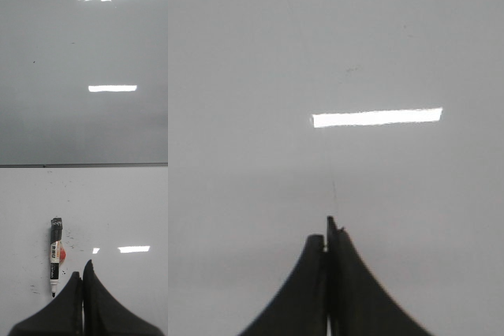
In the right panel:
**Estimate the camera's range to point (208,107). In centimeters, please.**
31.6 centimeters

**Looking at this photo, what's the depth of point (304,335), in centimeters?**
6.7 centimeters

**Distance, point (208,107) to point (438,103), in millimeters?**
184 millimeters

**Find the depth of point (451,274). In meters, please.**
0.296 meters

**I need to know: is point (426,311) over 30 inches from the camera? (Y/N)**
N

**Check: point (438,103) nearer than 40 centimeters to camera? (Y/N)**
Y

